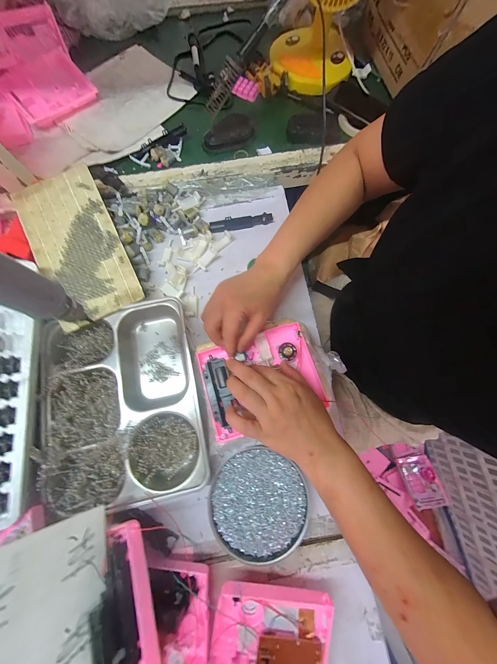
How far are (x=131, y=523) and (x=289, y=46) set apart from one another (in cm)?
94.3

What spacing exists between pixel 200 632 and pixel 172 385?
0.937ft

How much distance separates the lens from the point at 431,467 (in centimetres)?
87.2

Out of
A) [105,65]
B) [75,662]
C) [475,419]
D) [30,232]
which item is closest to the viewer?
[75,662]

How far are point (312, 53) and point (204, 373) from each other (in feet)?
2.436

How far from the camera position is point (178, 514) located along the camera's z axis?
1.083 feet

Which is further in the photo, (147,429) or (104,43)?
(104,43)

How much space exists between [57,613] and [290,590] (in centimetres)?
24.2

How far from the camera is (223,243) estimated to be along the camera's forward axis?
0.428 metres

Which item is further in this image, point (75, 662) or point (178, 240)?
point (178, 240)

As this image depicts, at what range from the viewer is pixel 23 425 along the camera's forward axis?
29.4cm

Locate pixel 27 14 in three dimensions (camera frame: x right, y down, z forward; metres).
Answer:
(-0.474, -0.681, 0.487)

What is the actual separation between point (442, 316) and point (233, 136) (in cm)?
52.1

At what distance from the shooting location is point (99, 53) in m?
0.566

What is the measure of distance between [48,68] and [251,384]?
31.01 inches

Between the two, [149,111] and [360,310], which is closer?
[360,310]

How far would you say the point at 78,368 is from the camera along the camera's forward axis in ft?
1.123

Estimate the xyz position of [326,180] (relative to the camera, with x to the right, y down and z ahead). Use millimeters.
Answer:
(107, -209, 313)

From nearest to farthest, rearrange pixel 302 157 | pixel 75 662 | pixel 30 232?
1. pixel 75 662
2. pixel 30 232
3. pixel 302 157

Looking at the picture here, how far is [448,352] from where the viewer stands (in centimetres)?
34.5

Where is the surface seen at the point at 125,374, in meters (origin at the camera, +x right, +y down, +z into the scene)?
(-0.190, 0.065, 0.352)

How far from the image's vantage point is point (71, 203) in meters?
0.390

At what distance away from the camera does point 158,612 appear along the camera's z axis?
253 mm
